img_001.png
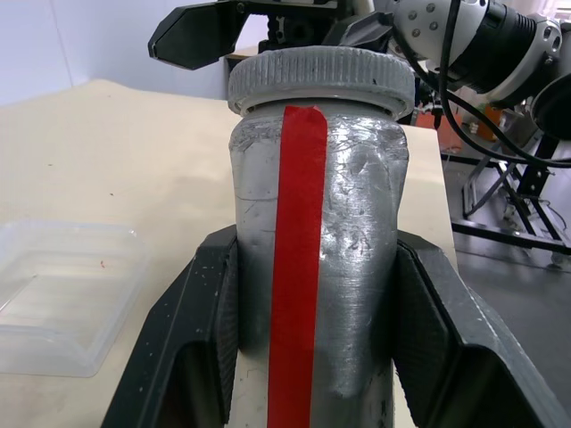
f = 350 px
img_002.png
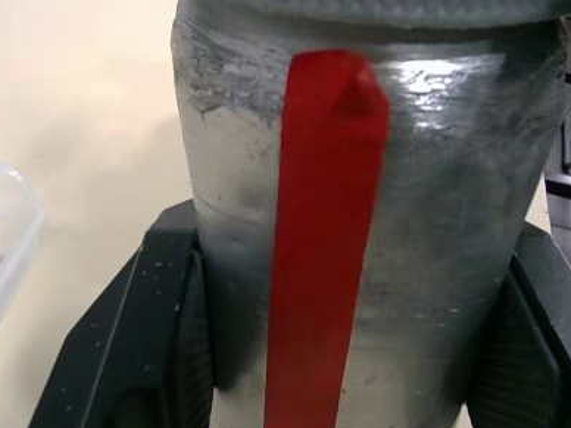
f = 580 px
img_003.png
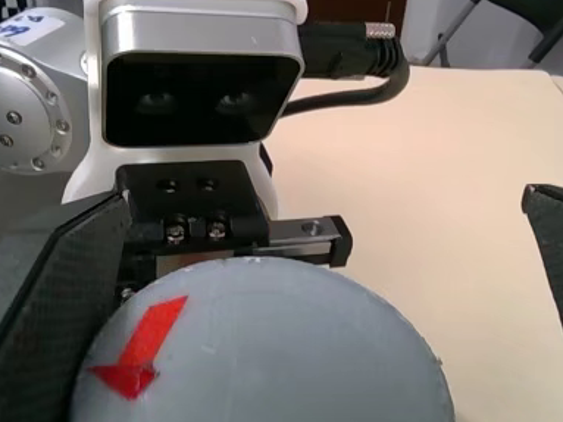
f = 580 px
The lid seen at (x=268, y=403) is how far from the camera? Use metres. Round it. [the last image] I'd say 0.07 meters.
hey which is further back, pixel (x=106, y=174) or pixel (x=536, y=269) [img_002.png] pixel (x=106, y=174)
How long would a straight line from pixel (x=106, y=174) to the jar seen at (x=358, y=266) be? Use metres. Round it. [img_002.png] I get 0.29 meters.
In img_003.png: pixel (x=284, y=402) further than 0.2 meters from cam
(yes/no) No
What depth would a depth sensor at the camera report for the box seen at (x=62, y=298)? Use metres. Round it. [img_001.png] Approximately 0.25 meters.
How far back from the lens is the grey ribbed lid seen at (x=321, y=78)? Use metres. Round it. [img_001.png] It's 0.07 meters away.
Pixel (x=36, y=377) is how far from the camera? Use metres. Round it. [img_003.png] 0.07 meters from the camera.
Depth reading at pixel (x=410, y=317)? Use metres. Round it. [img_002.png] Roughly 0.07 meters from the viewpoint.
